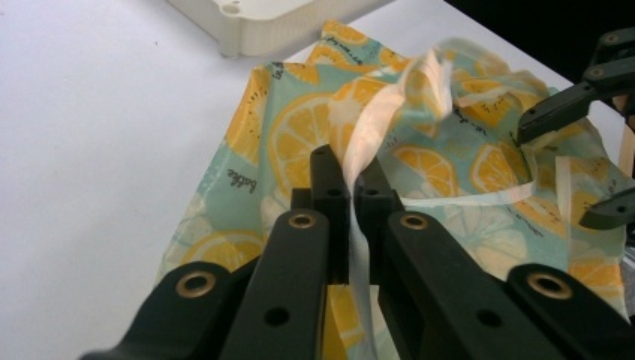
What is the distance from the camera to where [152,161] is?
0.199 metres

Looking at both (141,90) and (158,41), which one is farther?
(158,41)

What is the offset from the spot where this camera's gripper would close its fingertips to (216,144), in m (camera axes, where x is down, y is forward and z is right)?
(-0.019, 0.111, -0.073)

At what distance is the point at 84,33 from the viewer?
0.789 ft

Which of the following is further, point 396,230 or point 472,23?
point 472,23

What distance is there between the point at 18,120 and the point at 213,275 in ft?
0.686

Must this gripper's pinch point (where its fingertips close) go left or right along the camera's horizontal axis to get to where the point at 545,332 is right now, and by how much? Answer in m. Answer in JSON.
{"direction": "right", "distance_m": 0.032}

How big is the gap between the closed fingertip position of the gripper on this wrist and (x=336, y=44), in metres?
0.205

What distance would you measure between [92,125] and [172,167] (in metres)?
0.058

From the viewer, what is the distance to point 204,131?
0.728 ft

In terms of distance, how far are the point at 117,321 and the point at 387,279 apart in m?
0.138

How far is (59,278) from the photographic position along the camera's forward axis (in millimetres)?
154

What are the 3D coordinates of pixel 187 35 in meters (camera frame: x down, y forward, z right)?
(-0.120, 0.268, -0.108)

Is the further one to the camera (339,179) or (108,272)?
(108,272)

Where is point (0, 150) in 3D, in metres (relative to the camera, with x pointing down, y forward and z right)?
(-0.016, 0.179, -0.176)

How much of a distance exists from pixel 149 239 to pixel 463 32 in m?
0.420

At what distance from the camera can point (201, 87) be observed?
9.52 inches

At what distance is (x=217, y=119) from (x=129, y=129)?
5.6cm

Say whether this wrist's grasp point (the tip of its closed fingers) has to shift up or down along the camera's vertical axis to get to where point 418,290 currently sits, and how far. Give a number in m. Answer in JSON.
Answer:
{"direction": "down", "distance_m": 0.025}

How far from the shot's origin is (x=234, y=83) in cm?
25.3

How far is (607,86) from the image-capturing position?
17.0cm

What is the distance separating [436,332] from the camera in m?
0.054

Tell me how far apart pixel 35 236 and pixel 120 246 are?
0.129ft

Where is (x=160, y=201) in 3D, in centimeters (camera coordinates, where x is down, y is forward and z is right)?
(1.2, 18.7, -9.1)

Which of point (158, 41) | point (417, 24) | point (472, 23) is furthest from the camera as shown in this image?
point (472, 23)

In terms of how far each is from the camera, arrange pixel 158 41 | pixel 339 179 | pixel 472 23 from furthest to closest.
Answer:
pixel 472 23 > pixel 158 41 > pixel 339 179

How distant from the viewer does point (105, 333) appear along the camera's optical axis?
0.148 meters
